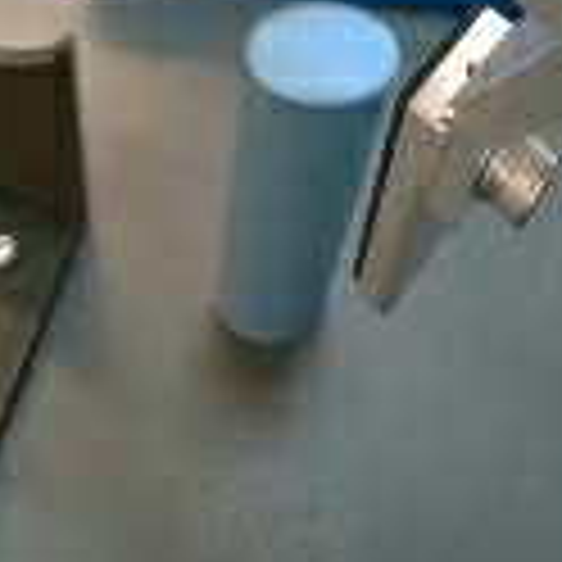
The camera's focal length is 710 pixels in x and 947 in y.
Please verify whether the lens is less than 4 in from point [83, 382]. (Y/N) N
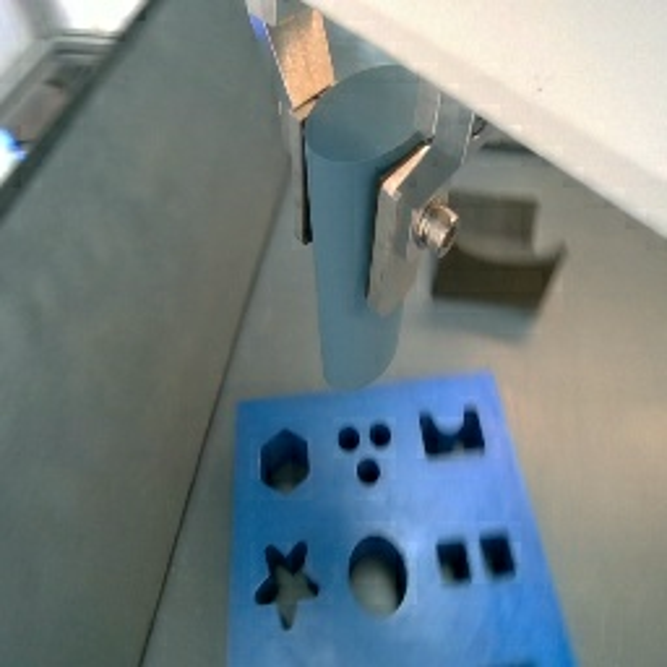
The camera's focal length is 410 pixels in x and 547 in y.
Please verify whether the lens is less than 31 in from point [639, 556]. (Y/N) Y
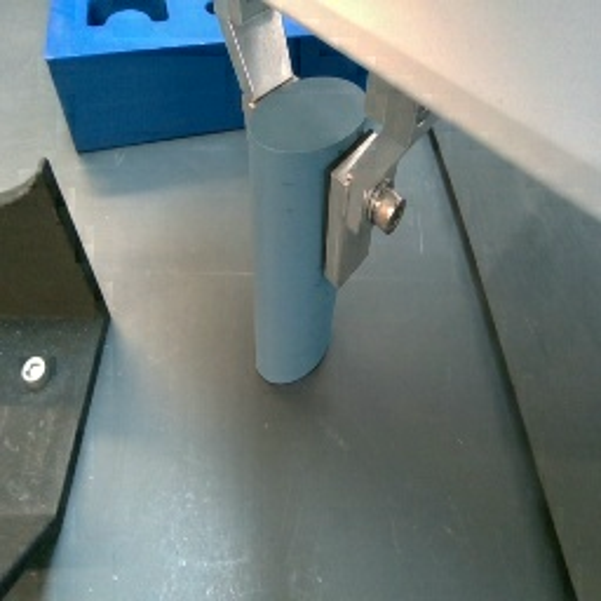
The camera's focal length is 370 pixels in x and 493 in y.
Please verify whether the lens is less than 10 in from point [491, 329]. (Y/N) Y
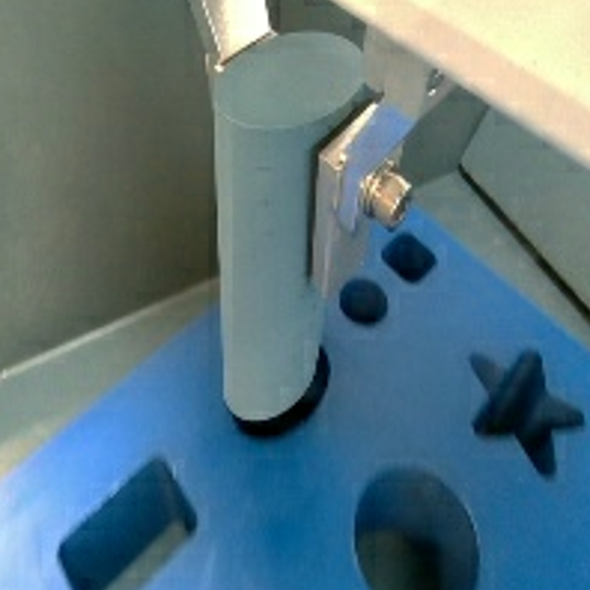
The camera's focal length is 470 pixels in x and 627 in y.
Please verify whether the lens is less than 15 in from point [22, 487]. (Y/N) Y
